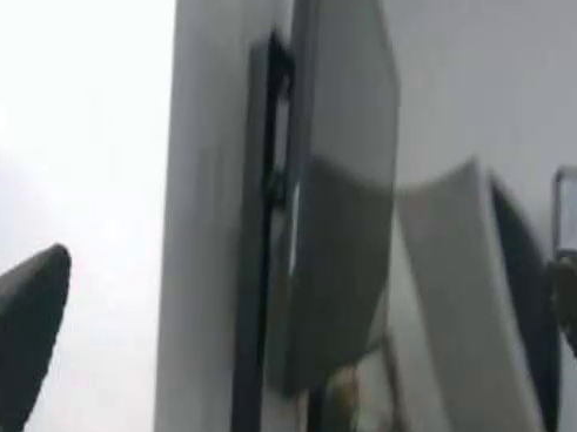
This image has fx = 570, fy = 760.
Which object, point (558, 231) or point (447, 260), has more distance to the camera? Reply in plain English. Of point (558, 231) and point (447, 260), the one with the larger depth is point (558, 231).
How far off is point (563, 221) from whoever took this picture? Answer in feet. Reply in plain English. The range from the camera to point (563, 221) is 8.2 feet.
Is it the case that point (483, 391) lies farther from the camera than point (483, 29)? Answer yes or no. No
